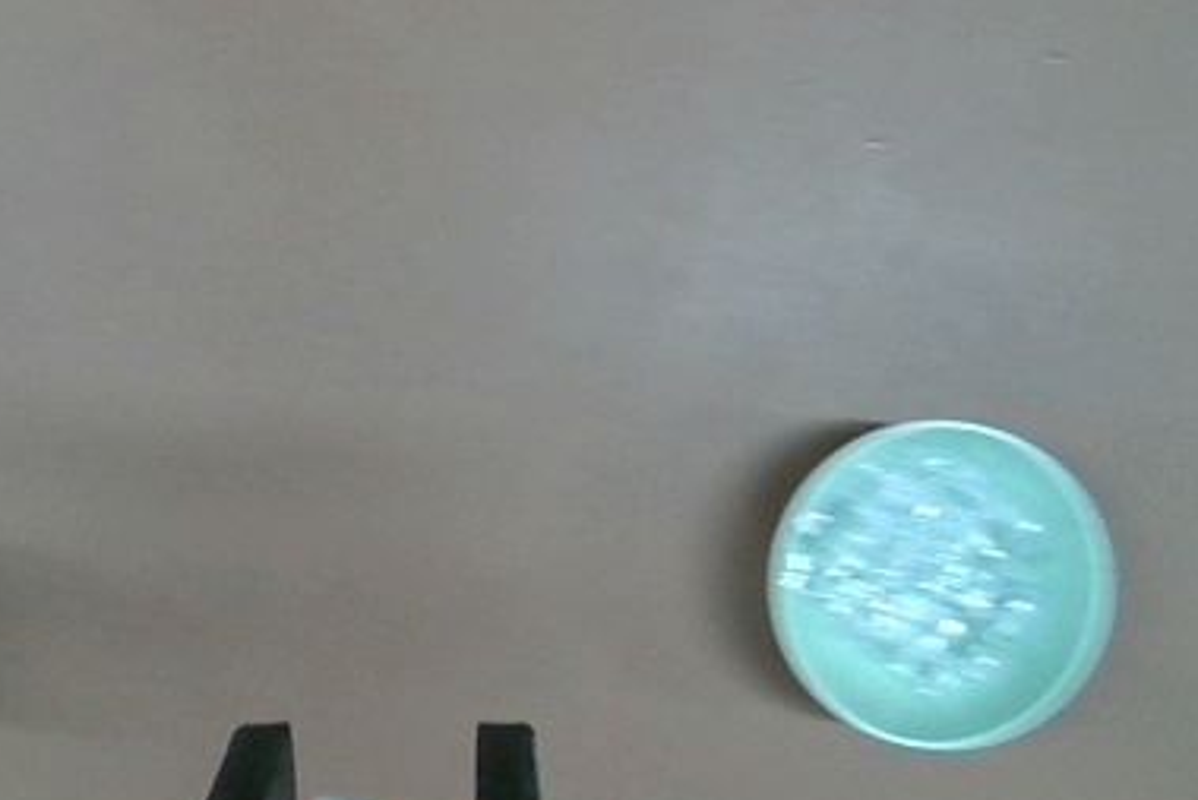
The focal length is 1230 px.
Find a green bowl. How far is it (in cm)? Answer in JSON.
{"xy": [943, 564], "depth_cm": 52.6}
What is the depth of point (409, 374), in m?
0.55
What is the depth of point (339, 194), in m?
0.55
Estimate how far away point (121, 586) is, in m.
0.56
